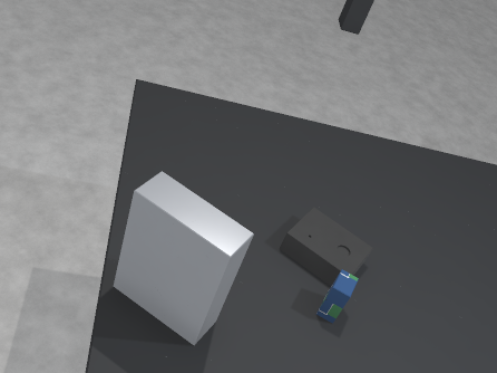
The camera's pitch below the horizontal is 40 degrees.
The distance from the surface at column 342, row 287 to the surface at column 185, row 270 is 0.206 meters.
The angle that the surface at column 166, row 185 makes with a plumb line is 90 degrees.
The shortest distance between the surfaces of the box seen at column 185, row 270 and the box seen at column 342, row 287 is 0.131 meters.
